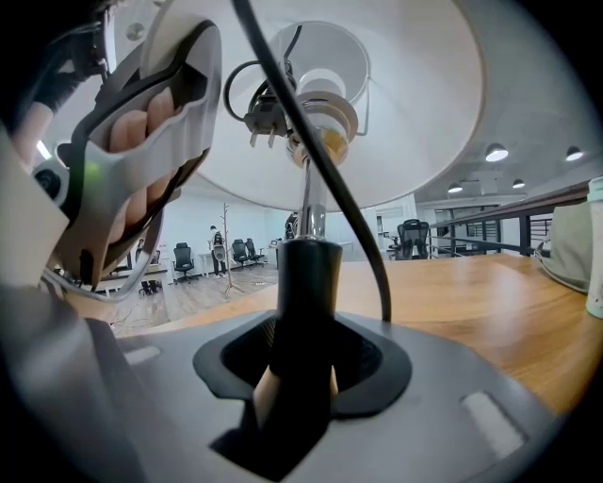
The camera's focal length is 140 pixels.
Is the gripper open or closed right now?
It's hard to tell from this view, because the ends of the jaws can't be clearly seen.
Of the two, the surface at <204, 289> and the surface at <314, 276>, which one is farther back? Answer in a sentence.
Between the surface at <204, 289> and the surface at <314, 276>, the object deeper in the scene is the surface at <204, 289>.
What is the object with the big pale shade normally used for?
Giving light
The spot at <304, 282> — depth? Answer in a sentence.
From the viewpoint of this photo, the spot at <304, 282> is 7.9 centimeters away.
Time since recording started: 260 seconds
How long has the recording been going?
260 seconds
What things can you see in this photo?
There is a lamp with a pale shade, a dark cord with a plug, a wooden tabletop, a hand in a grey and black handle, office chairs, a coat stand, a railing and ceiling lights.
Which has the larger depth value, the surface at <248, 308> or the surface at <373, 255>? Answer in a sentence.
From the camera's viewpoint, the farther of the surface at <248, 308> and the surface at <373, 255> is the surface at <248, 308>.
